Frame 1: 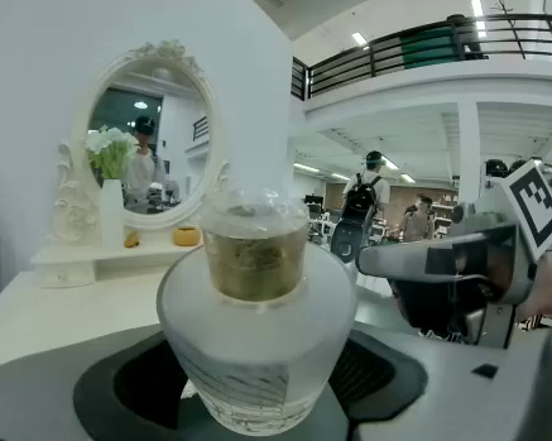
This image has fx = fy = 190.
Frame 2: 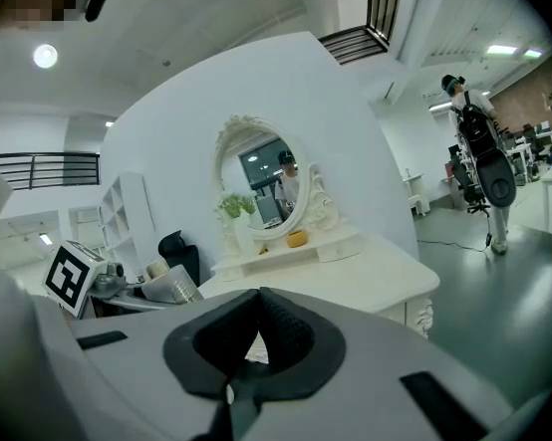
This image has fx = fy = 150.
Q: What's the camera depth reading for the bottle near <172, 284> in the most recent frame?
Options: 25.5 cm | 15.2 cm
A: 15.2 cm
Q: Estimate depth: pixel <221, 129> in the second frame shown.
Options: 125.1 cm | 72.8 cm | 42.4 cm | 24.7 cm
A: 72.8 cm
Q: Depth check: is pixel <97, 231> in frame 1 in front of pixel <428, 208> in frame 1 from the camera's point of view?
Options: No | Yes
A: Yes
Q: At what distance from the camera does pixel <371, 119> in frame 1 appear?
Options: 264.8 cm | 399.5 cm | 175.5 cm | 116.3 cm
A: 264.8 cm
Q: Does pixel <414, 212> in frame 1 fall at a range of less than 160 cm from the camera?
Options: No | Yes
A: No
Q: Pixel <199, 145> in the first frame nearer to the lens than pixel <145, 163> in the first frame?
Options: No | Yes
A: No
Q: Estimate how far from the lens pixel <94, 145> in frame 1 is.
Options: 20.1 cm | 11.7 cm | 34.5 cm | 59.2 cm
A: 34.5 cm
